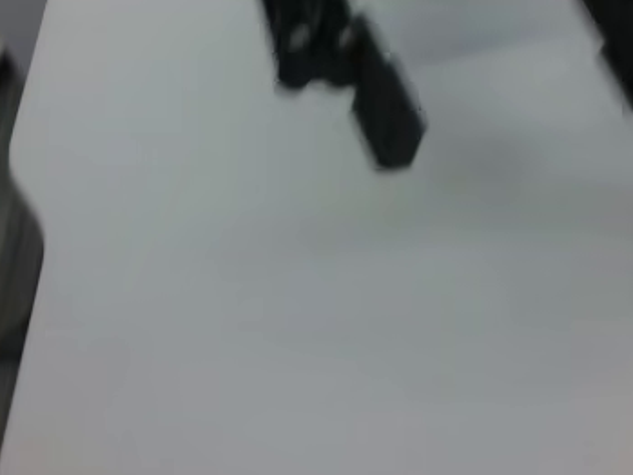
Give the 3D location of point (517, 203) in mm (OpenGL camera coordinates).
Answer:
(65, 11, -353)

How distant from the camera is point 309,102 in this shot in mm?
404

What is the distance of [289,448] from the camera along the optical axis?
1.034ft

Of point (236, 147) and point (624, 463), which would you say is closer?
point (624, 463)

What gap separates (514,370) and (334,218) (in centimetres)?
8.4

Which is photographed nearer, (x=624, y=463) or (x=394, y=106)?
(x=394, y=106)

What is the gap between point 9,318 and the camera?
137.0cm

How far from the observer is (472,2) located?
421 millimetres

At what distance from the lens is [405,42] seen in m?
0.414

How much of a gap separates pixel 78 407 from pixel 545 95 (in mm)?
187

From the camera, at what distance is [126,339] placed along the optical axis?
352mm

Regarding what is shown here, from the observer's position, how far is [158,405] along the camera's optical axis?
1.096 feet

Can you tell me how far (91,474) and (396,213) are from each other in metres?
0.124

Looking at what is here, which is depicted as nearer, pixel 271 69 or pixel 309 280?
pixel 309 280

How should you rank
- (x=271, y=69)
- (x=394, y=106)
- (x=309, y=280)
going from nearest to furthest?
1. (x=394, y=106)
2. (x=309, y=280)
3. (x=271, y=69)

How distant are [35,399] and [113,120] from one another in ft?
0.398

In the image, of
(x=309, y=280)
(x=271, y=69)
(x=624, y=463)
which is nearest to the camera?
(x=624, y=463)

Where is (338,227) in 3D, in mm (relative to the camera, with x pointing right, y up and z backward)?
(7, 3, -362)

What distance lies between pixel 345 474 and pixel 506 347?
5.9cm

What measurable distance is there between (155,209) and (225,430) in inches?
3.77

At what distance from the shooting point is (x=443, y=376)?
0.318m

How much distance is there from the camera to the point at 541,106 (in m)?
0.379

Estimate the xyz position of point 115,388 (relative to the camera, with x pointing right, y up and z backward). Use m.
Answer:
(-0.061, -0.046, -0.342)
